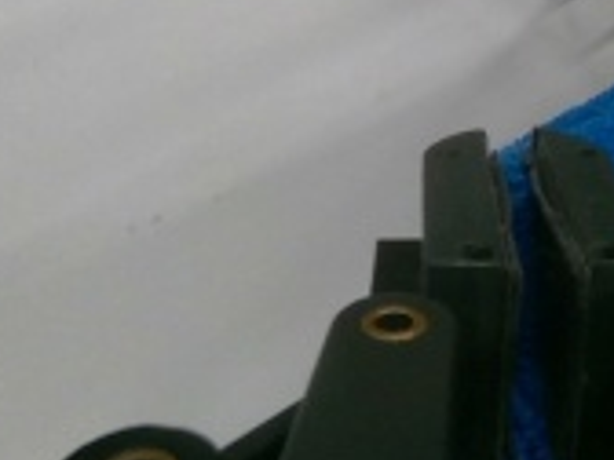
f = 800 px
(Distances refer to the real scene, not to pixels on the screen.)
- Calculate the distance from point (199, 162) to point (144, 239). Roughly is fine.
- 1 inch
- Tell me how far into the scene point (162, 71) sits, measured from the camera. Roughly is fine.
- 9 inches
- How far is point (396, 129) from me, looking through this camera? Roughly is fine.
- 9 inches
- Which one's further back, point (254, 228) or point (425, 71)?
- Point (425, 71)
- Could you estimate how much farther point (199, 162) is from the camera than point (268, 407)? Roughly is fine.
- 1 inch
- From where this photo was taken, how far away is point (144, 239)? Roughly is fine.
- 8 inches
